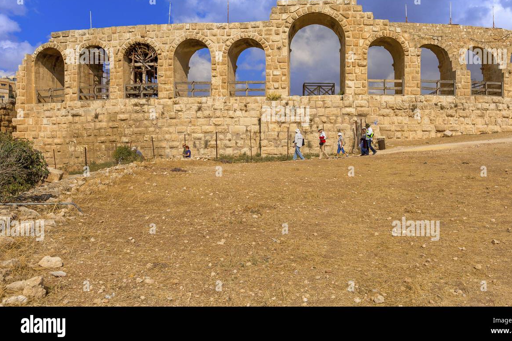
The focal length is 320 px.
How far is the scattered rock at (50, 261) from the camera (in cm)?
415.6
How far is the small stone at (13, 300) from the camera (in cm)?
322.9
